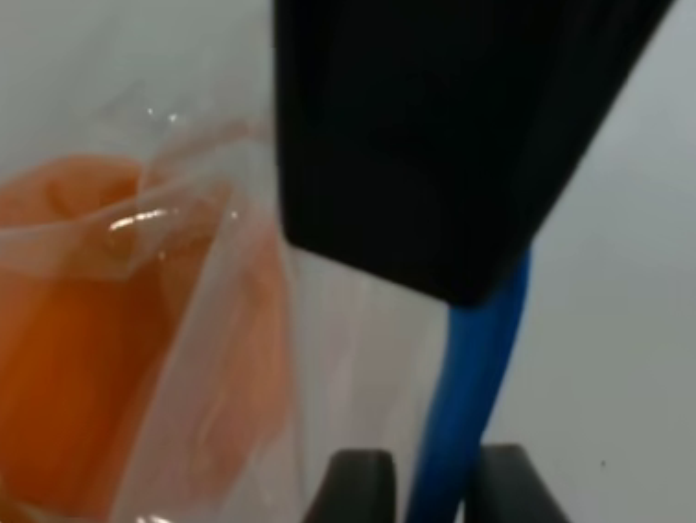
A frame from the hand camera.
Which one is deeper in the image, pixel (632, 249) or pixel (61, 21)?
Pixel (61, 21).
I want the one farther from the camera, pixel (166, 85) or pixel (603, 516).
Pixel (166, 85).
Could you check if pixel (693, 411) is closer to the camera than 50 centimetres? Write 1 for yes and 0 for no.
1
Pixel (603, 516) is how far from pixel (61, 21)?
About 16.7 centimetres.
Give me the range from the camera to pixel (380, 431).
About 22.6 centimetres.
Is it more than 10 centimetres from the camera to pixel (625, 142)? Write 1 for yes and 0 for no.
1
In the actual world, pixel (625, 142) is how far from pixel (380, 431)?
About 8.0 centimetres.
How far is it from pixel (632, 249) over to pixel (166, 85)?
About 10.7 centimetres.
